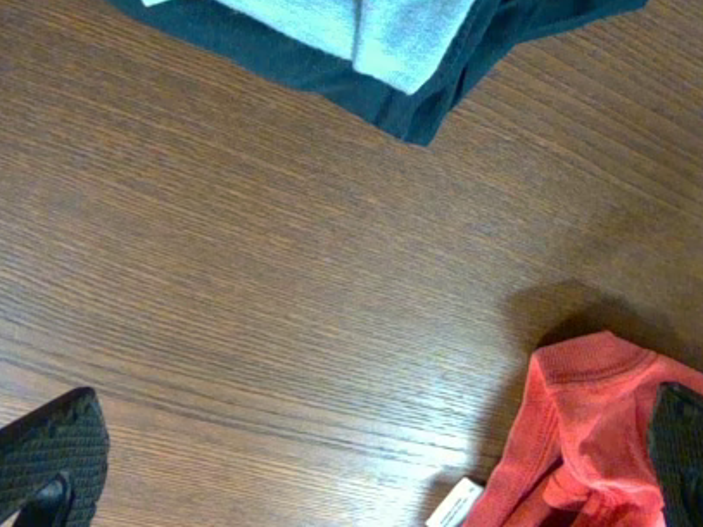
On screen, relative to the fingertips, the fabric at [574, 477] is lower.
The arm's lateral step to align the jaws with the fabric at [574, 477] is 84 mm right.
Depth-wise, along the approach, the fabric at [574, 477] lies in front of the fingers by 98 mm.
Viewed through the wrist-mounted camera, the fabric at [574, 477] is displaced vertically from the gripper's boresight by 137 mm down.
